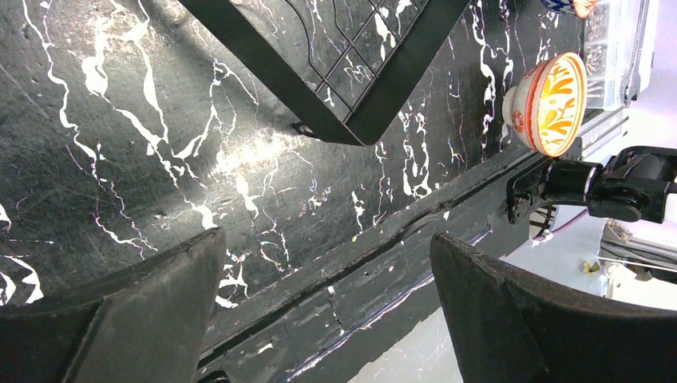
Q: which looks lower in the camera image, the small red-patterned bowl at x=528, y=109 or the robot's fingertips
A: In the camera image, the robot's fingertips appear lower than the small red-patterned bowl at x=528, y=109.
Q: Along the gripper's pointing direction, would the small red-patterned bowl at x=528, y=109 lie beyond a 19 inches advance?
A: no
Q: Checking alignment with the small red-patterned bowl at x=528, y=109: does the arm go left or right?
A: Right, no doubt.
